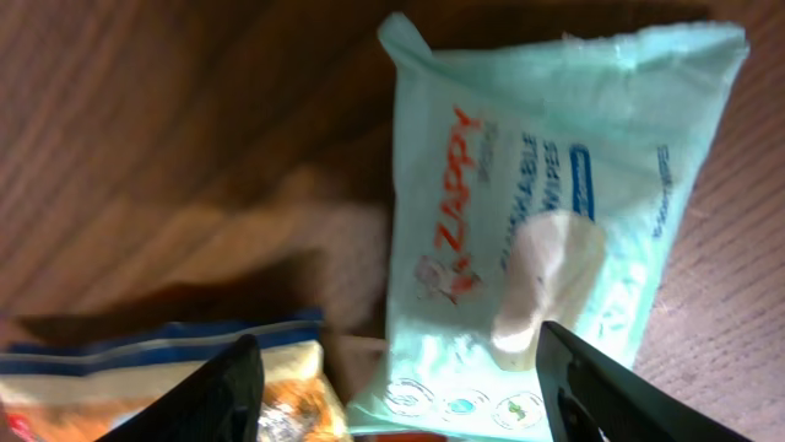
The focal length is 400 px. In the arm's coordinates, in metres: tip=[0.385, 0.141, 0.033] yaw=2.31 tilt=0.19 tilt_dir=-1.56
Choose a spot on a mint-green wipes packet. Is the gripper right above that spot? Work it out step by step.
Mint-green wipes packet: pixel (539, 221)
Going straight down, the gripper lands at: (393, 343)
Offset right in the image ≈ 0.034 m
Offset up in the image ≈ 0.034 m
Image right, in the arm's axes = (cos(yaw), sin(yaw)) = (cos(2.31), sin(2.31)) = (-0.674, 0.739)
Image up, in the arm's axes = (-sin(yaw), cos(yaw)) = (-0.739, -0.674)
Move = offset right * image right + offset up * image up = 0.034 * (-0.674, 0.739) + 0.034 * (-0.739, -0.674) = (-0.048, 0.002) m
New position = tip + move = (0.385, 0.141) + (-0.048, 0.002) = (0.337, 0.143) m
Distance to move = sqrt((-0.048)^2 + 0.002^2) = 0.048 m
Lined up (within 0.02 m)? 0.048 >= 0.02, so no
